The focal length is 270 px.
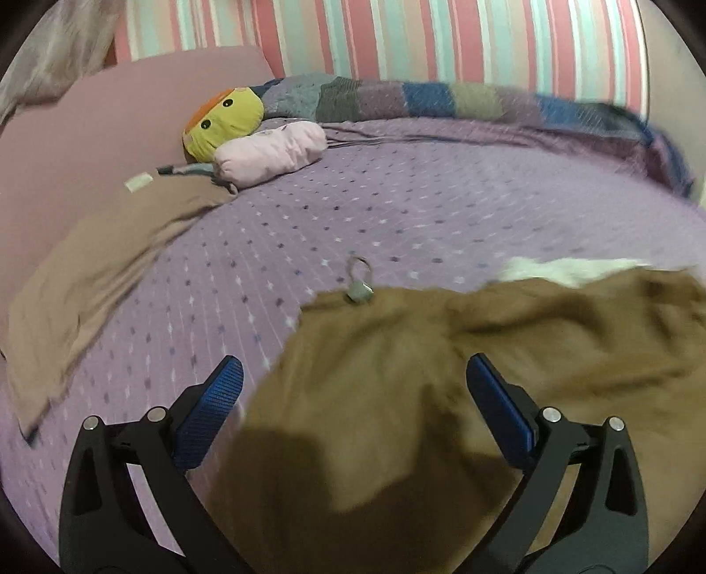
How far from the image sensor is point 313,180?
1.657ft

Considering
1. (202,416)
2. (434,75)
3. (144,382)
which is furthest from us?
(434,75)

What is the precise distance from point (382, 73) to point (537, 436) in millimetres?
1473

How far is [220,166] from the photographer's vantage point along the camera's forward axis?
49.8cm

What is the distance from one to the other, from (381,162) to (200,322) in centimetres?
49.3

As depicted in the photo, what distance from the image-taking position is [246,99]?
2.316 feet

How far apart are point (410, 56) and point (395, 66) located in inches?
3.81

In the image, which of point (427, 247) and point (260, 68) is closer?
point (427, 247)

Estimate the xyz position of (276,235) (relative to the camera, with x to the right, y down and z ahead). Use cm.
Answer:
(-10.5, -6.2, 35.7)

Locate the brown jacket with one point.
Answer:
(397,397)

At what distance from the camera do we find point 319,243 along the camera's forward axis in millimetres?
329

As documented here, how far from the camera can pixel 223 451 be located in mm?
145

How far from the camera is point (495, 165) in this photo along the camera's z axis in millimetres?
512

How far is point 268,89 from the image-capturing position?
0.809 m

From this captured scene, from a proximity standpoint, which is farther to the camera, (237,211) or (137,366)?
(237,211)

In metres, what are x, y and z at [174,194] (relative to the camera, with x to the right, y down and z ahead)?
(-0.395, -0.191, 0.480)

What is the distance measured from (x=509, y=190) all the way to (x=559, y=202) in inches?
4.04

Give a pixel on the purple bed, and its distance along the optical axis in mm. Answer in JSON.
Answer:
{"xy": [441, 212], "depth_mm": 365}

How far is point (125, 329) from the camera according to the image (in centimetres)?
24.7
